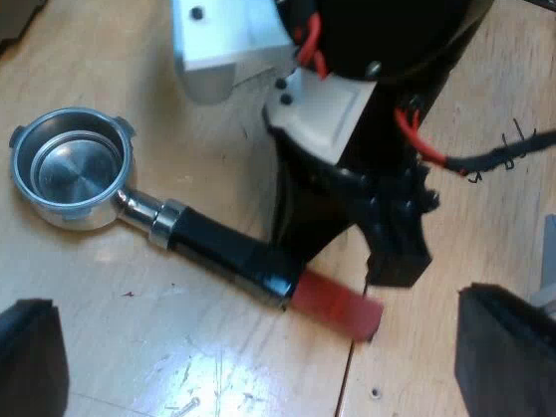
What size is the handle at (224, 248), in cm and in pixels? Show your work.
Real size ≈ 7.1 cm
Opposite edges: (176, 221), (294, 287)
Size in pixels = sqrt((294 - 176)^2 + (287 - 221)^2) = 135 px
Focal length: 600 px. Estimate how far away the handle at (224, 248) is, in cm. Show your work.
Depth = focal length * real size / size in pixels = 600 * 7.1 / 135 = 31.6 cm
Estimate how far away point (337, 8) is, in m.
0.182
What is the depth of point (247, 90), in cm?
38.9
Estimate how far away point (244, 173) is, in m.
0.364
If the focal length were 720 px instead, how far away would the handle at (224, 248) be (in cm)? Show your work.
Depth = focal length * real size / size in pixels = 720 * 7.1 / 135 = 37.9 cm
